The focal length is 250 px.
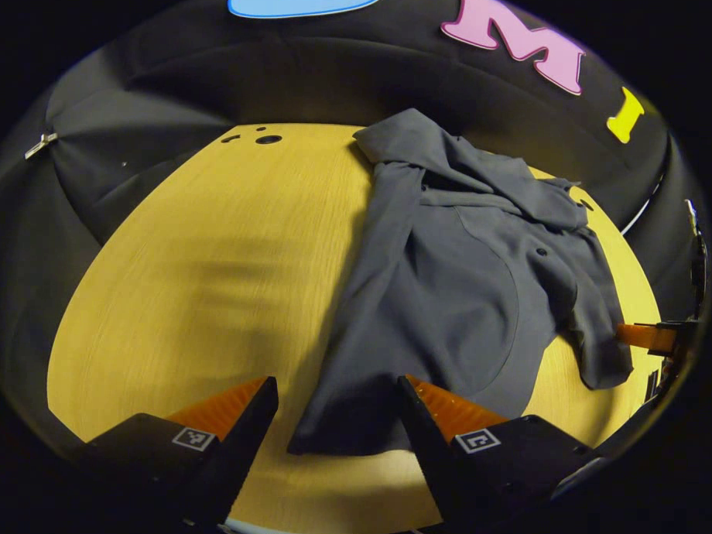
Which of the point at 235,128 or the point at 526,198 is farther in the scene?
the point at 235,128

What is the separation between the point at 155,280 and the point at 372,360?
21.7cm

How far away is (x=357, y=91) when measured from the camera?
1.312 feet

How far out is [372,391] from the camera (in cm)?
14.0

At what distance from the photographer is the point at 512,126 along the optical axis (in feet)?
1.33

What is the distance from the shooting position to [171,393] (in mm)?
121

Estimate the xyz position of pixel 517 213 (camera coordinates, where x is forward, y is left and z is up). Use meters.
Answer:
(0.296, -0.234, 0.089)

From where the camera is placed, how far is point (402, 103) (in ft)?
1.38

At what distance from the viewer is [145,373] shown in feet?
0.41

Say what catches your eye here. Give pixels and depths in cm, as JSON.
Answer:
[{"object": "yellow wooden table", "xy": [193, 282], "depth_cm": 19.1}, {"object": "grey button shirt", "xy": [463, 282], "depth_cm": 20.9}]

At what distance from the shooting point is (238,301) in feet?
0.61

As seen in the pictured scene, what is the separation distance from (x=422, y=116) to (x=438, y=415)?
0.40 m

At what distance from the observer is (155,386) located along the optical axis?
0.12m

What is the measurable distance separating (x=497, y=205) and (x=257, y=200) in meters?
0.32

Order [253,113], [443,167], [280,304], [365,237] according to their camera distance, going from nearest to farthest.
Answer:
[280,304], [365,237], [443,167], [253,113]

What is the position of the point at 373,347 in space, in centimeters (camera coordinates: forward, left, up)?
(16.2, -1.3, -6.3)

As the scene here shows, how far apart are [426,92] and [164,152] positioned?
661mm

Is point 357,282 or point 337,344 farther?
point 357,282
